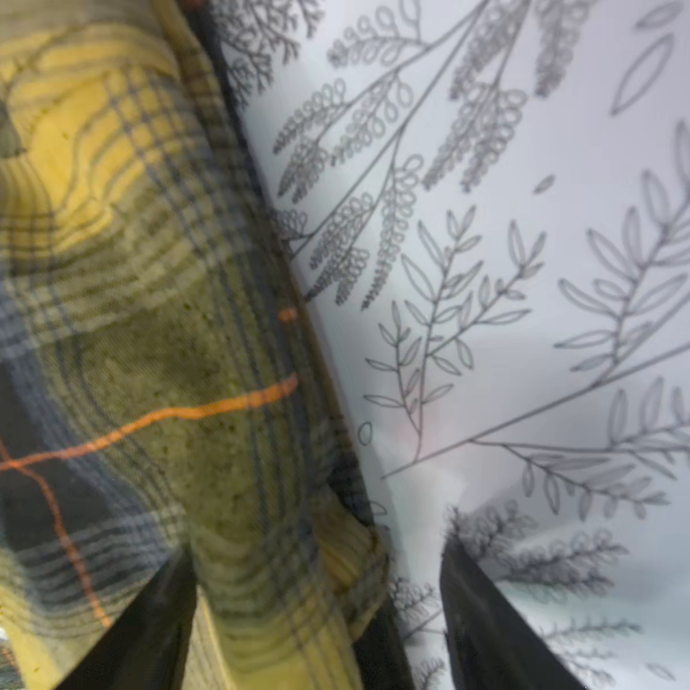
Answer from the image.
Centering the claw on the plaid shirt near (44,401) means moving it 5.8 centimetres left and 4.1 centimetres up.
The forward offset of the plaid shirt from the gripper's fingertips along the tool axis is 0.6 centimetres.
